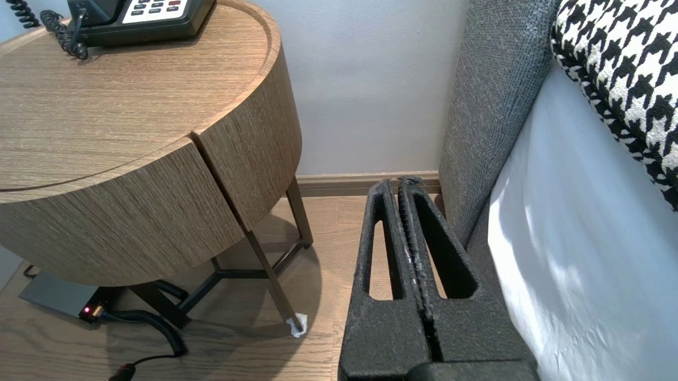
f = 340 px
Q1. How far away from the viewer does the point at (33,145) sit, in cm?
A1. approximately 31 centimetres

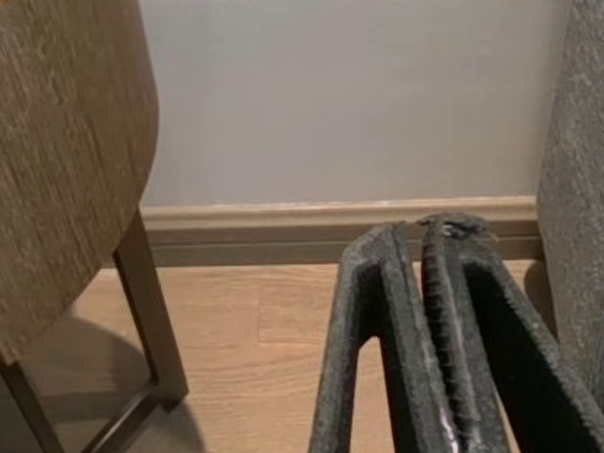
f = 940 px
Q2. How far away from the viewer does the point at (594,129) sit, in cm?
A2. approximately 61 centimetres

